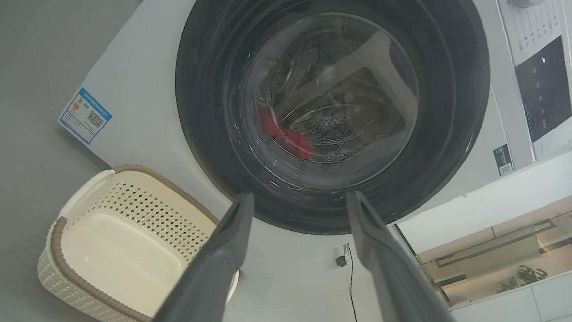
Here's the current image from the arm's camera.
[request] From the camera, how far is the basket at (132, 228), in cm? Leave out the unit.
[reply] 46.7
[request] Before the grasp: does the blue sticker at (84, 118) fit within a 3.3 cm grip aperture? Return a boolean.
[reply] False
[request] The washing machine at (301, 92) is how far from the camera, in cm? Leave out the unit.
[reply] 40.6
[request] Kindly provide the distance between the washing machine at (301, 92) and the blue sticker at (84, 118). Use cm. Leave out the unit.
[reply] 38.3
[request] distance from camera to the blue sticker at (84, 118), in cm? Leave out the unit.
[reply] 40.7
